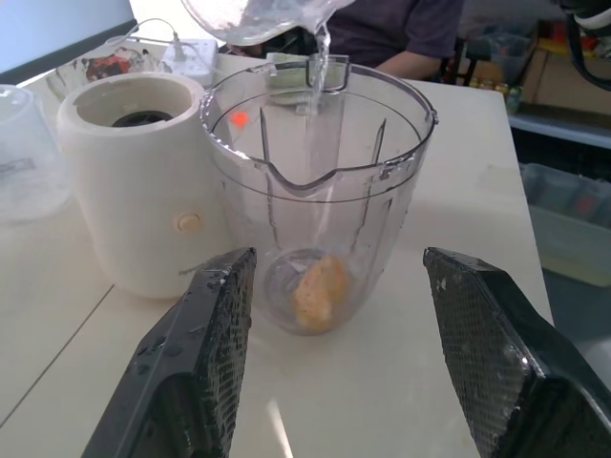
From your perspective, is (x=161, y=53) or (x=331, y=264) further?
(x=161, y=53)

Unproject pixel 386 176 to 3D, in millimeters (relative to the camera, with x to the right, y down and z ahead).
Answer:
(41, -27, 186)

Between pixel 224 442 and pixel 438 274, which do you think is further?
pixel 438 274

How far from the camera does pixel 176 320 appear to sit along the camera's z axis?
0.219ft

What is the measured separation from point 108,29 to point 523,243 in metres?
1.01

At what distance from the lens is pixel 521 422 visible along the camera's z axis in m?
0.06

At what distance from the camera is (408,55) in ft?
2.95

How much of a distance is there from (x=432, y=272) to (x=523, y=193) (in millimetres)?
437

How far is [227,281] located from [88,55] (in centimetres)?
73.4

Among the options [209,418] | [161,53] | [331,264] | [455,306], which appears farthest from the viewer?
[161,53]

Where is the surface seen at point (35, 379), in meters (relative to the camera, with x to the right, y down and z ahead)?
(-0.199, 0.110, 0.276)

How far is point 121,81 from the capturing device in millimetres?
287

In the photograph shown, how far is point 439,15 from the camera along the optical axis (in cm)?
84.6

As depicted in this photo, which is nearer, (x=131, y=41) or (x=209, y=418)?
(x=209, y=418)

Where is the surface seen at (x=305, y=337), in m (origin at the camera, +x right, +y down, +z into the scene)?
(0.001, 0.087, 0.309)

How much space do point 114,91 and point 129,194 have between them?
8.7 cm

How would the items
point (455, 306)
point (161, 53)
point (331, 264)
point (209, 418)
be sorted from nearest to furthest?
point (209, 418) → point (455, 306) → point (331, 264) → point (161, 53)

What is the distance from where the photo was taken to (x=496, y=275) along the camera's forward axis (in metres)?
0.08

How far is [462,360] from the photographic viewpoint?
0.260 ft

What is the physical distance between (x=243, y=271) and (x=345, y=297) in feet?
0.70

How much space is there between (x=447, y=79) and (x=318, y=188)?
0.96 m

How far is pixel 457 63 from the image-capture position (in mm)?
952

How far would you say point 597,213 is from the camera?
1133mm
